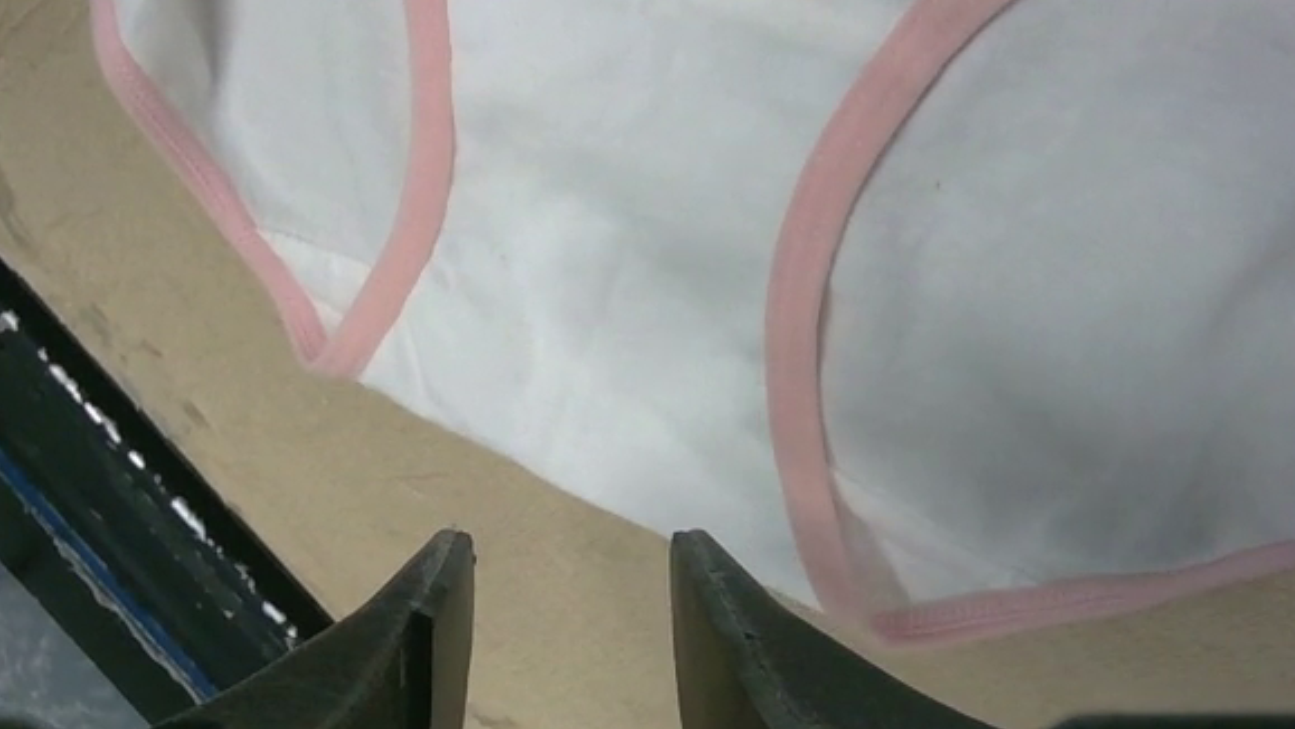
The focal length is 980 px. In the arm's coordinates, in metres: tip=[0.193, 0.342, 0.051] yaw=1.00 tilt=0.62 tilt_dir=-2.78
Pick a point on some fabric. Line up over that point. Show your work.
Fabric: at (1034, 381)
Spot straight below the gripper: (678, 435)
Gap right in the picture ≈ 0.056 m
Gap up in the picture ≈ 0.026 m
Picture right, in the arm's axes = (cos(yaw), sin(yaw)) = (cos(1.00), sin(1.00)) = (0.540, 0.841)
Picture up, in the arm's axes = (-sin(yaw), cos(yaw)) = (-0.841, 0.540)
Move = gap right × picture right + gap up × picture up = 0.056 × (0.540, 0.841) + 0.026 × (-0.841, 0.540) = (0.008, 0.061) m
New position = tip + move = (0.193, 0.342) + (0.008, 0.061) = (0.201, 0.403) m
Distance to move = √(0.008² + 0.061²) = 0.062 m
Lined up before the move (within 0.02 m)? 0.062 ≥ 0.02, so no
